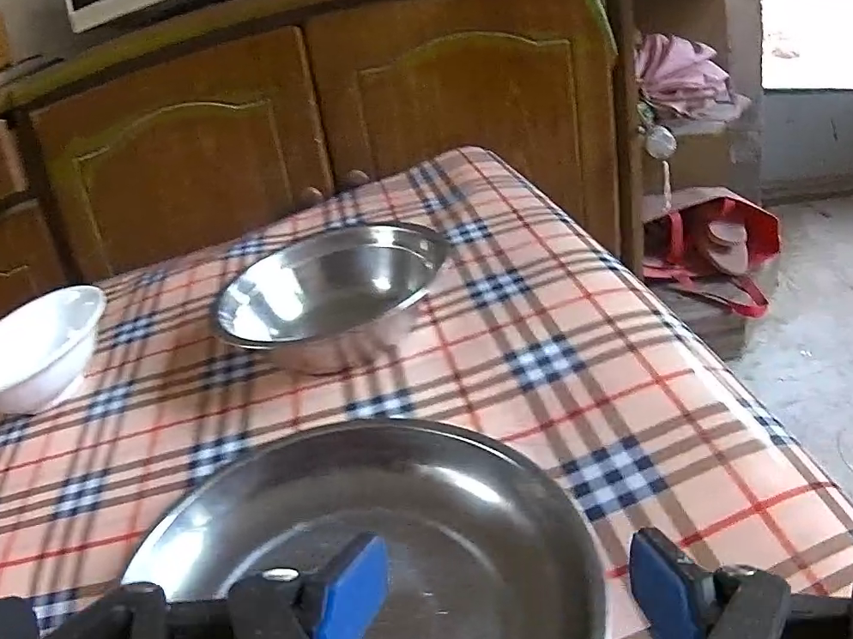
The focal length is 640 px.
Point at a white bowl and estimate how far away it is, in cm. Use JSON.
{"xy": [32, 352], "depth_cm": 44.3}
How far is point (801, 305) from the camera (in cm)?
121.3
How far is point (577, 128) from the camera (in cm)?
78.5
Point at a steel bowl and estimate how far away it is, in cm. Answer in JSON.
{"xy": [332, 296], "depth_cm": 46.1}
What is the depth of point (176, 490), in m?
0.330
